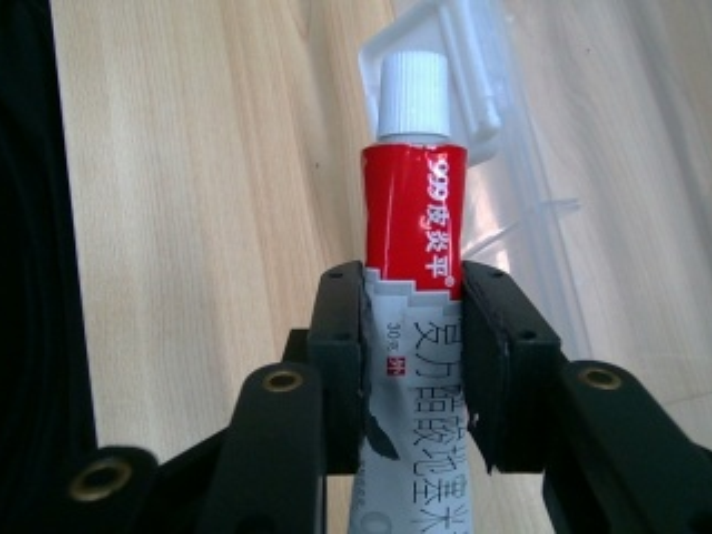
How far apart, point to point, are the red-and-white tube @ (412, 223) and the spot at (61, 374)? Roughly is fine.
10 in
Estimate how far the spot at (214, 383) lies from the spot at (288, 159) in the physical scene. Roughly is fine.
5 in
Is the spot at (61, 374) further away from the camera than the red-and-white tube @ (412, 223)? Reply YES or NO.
YES
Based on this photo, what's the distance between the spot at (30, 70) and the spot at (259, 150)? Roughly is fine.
6 in
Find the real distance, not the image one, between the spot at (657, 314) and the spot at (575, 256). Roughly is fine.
2 in
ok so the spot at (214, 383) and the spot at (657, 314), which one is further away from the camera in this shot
The spot at (657, 314)
